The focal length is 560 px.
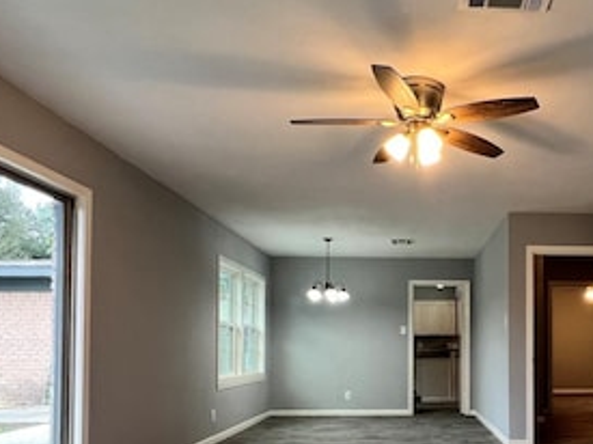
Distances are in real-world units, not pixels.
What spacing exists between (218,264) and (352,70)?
4118mm

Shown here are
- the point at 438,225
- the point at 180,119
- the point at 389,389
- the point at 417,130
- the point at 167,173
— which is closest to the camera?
the point at 417,130

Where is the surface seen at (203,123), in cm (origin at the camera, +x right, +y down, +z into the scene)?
(-49, -55, 394)

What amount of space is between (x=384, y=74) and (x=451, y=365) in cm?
781

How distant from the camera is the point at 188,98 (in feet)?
11.7

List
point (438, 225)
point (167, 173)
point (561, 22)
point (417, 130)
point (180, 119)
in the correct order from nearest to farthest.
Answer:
1. point (561, 22)
2. point (417, 130)
3. point (180, 119)
4. point (167, 173)
5. point (438, 225)

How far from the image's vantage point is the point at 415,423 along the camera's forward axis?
23.5 ft

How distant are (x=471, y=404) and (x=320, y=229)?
364 cm

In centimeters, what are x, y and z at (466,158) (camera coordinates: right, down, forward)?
(127, -46, 412)

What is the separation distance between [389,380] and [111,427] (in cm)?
495

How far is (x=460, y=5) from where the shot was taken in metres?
2.42

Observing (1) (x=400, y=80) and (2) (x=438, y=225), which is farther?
(2) (x=438, y=225)

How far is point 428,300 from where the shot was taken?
988 cm

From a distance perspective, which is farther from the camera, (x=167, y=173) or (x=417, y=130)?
(x=167, y=173)

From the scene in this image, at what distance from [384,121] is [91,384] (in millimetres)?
2599

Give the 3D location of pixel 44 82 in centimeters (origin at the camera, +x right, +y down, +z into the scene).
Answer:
(-122, -66, 362)

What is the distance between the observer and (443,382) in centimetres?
934

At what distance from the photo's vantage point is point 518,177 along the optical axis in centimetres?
445

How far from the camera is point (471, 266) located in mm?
8420

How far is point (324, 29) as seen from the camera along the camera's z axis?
2.74 meters

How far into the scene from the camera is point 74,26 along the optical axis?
300 centimetres

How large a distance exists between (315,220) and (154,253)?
192 centimetres

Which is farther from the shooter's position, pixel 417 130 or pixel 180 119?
pixel 180 119
